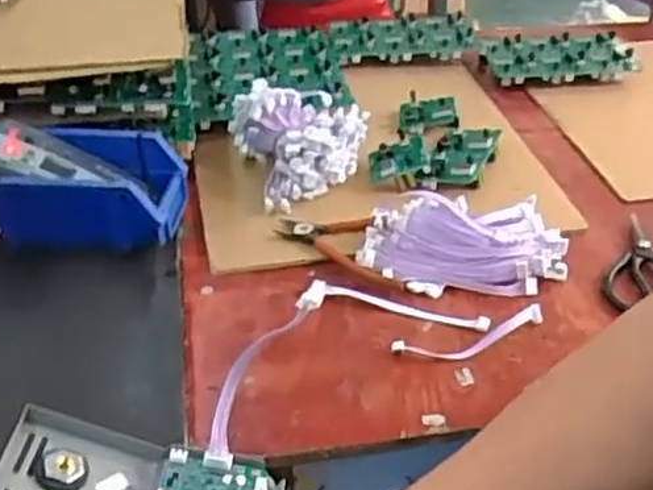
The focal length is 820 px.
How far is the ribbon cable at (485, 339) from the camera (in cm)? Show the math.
Endpoints: (393, 354), (543, 314)
True size ≈ 13.0 cm
Apparent size = √((543 - 393)² + (354 - 314)²) = 155 px
Depth = focal length · true size / apparent size = 820 · 13.0 / 155 = 68.8 cm
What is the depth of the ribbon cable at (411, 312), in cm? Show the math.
Endpoints: (300, 295), (490, 318)
True size ≈ 17.0 cm
Apparent size = √((490 - 300)² + (318 - 295)²) = 191 px
Depth = focal length · true size / apparent size = 820 · 17.0 / 191 = 73.0 cm
